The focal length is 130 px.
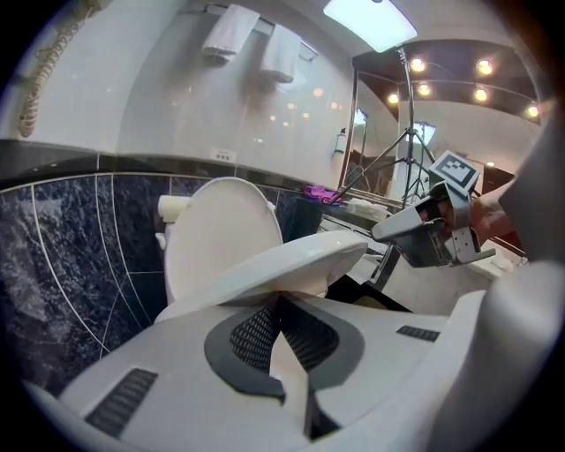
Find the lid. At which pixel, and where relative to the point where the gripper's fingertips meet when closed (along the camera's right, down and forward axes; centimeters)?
(216, 234), offset (-17.7, -2.7, 23.0)

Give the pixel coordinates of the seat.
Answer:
[300,261]

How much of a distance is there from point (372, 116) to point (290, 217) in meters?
1.42

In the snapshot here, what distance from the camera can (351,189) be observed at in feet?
2.83

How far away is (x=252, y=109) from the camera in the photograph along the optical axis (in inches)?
17.43

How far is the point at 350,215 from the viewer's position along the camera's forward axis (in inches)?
18.66

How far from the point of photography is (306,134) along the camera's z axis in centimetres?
61.2

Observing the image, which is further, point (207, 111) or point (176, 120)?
point (207, 111)

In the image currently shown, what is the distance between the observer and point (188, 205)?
285 mm

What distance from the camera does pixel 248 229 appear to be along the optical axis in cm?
39.1

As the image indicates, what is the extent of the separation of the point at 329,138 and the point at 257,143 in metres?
0.47

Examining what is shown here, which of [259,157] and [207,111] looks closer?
[207,111]

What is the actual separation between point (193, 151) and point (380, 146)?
1497 mm

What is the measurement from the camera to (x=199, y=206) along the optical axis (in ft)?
1.00

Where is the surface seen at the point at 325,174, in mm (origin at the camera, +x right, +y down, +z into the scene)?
(280, -309, 773)

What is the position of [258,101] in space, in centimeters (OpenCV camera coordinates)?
(-9.0, -51.1, 43.8)

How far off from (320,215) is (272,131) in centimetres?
43.6

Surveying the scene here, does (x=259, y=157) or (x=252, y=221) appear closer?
(x=252, y=221)

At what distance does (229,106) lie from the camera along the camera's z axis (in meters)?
0.40
